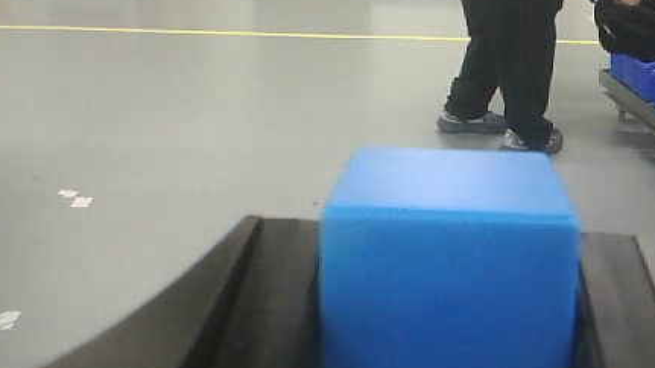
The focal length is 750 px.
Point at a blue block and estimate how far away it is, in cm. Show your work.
Position in the image: (452, 245)
Opposite edges: (321, 295), (575, 305)
Size in the image = sqrt((575 - 321)**2 + (305 - 295)**2) = 254 px
Physical size ~ 3.3 cm
Depth = focal length * physical size / size in the image = 750 * 3.3 / 254 = 9.7 cm
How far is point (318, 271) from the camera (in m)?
0.099
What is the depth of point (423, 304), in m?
0.098
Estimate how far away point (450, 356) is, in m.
0.100
